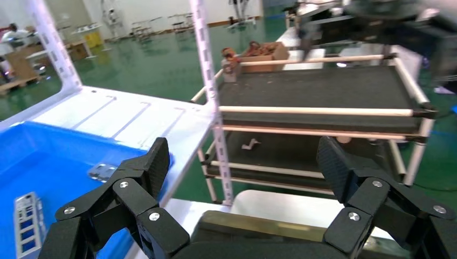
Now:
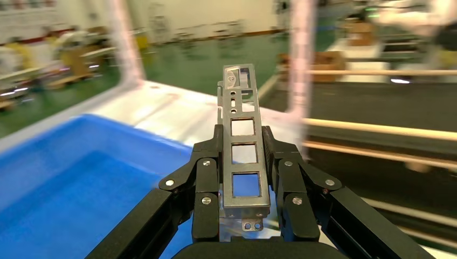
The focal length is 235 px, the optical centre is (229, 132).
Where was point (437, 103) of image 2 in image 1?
[354, 84]
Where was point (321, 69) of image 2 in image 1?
[261, 60]
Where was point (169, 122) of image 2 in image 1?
[105, 122]
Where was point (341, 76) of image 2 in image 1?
[282, 65]
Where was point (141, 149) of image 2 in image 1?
[73, 146]
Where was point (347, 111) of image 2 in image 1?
[283, 97]
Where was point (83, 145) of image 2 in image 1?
[22, 149]
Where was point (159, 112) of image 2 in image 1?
[97, 114]
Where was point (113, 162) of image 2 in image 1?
[51, 160]
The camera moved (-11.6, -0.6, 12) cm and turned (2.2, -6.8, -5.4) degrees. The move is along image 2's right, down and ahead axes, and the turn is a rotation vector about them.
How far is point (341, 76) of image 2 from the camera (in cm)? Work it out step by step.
Same point in image 1: (282, 65)
Lens distortion: small
Without the rotation = (282, 65) rotated by (-2.2, 6.8, 5.4) degrees = (317, 79)
Parallax in x = 317 − 341 = -24 px
Pixels from centre = 317 − 229 = 88 px
Depth = (focal length × move right − pixels from centre × move ahead) / parallax = (235 × (-11.6) − 88 × 12) / (-24) = (-2726 − 1056) / (-24) = -3782 / (-24) = 157.6 cm
